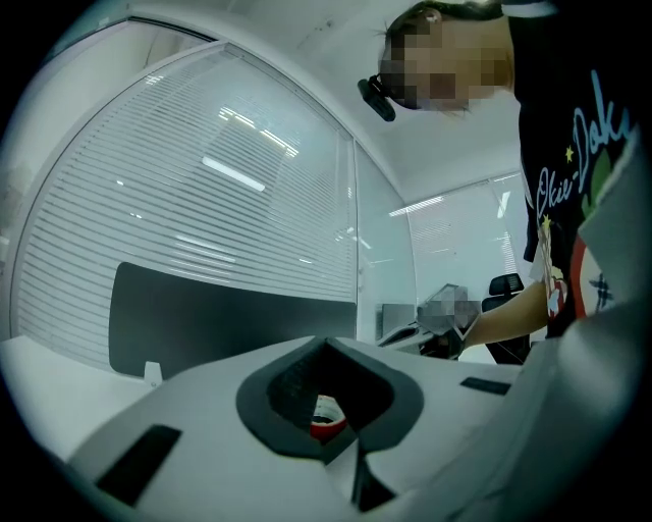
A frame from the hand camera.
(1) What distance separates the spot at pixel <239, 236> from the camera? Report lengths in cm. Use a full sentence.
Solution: The z-distance from the camera to the spot at pixel <239, 236> is 42.3 cm.
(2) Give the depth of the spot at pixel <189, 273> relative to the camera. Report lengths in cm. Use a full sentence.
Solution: Looking through the camera, the spot at pixel <189, 273> is about 30.9 cm away.
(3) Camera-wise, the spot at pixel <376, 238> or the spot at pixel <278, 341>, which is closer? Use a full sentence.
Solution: In the depth comparison of the spot at pixel <376, 238> and the spot at pixel <278, 341>, the closer one is the spot at pixel <278, 341>.
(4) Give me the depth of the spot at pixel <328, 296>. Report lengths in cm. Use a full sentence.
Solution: Along the camera's viewing axis, the spot at pixel <328, 296> is 63.5 cm out.
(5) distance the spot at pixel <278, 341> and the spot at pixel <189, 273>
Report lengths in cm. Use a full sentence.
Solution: As the crow flies, the spot at pixel <278, 341> to the spot at pixel <189, 273> is 29.8 cm.
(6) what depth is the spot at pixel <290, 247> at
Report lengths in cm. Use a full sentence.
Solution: The distance from the camera to the spot at pixel <290, 247> is 55.0 cm.
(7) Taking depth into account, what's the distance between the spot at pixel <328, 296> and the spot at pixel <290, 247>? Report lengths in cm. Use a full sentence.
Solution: In the real scene, the spot at pixel <328, 296> and the spot at pixel <290, 247> are separated by 25.8 cm, point to point.
